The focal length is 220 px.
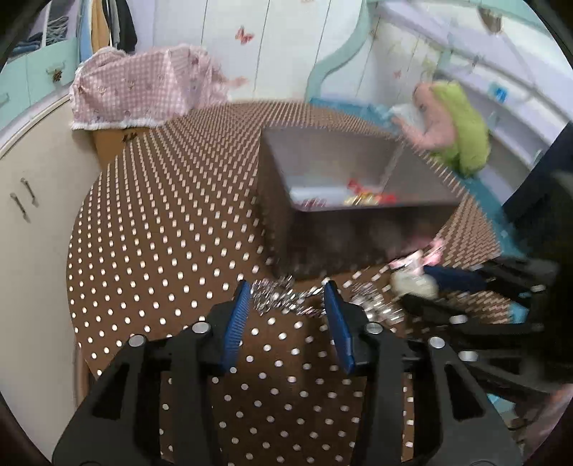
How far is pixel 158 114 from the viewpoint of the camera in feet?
2.18

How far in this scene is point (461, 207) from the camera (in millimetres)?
261

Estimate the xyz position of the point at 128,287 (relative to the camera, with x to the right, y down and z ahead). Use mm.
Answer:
(-111, 39, 121)

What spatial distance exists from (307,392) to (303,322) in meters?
0.04

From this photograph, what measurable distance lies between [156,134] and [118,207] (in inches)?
6.37

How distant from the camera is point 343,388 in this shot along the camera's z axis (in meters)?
0.10

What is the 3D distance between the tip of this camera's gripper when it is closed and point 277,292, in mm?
13

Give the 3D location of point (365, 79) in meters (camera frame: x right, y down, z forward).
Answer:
(0.617, -1.184, 1.339)

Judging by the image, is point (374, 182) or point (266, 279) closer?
point (266, 279)

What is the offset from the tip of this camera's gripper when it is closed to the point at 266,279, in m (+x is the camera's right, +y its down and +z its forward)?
(-0.013, -0.002, 0.015)

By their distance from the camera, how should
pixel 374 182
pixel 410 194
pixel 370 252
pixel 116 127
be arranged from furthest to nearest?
pixel 116 127 → pixel 374 182 → pixel 410 194 → pixel 370 252

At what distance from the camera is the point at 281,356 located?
11.3 cm

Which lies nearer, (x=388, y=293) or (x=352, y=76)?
(x=388, y=293)

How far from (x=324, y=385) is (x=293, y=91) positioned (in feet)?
5.58

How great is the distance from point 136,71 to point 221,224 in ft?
2.86

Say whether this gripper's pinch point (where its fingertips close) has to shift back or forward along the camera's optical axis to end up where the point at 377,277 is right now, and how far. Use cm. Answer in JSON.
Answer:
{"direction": "forward", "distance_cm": 2.9}

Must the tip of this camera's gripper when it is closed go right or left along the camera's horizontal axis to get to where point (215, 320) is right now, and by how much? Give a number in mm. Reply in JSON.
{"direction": "left", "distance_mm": 28}

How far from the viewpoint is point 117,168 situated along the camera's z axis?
0.675 feet

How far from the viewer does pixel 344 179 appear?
0.21m

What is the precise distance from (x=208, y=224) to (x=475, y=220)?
0.36 meters

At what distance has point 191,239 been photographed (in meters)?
0.16

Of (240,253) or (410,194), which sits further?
(410,194)

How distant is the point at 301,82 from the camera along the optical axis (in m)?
1.33

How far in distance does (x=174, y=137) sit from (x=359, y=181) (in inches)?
10.01

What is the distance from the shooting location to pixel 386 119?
1.38m

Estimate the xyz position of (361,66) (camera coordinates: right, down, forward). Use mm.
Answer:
(566, -1247, 1253)

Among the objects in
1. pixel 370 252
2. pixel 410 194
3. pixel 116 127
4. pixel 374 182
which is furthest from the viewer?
pixel 116 127
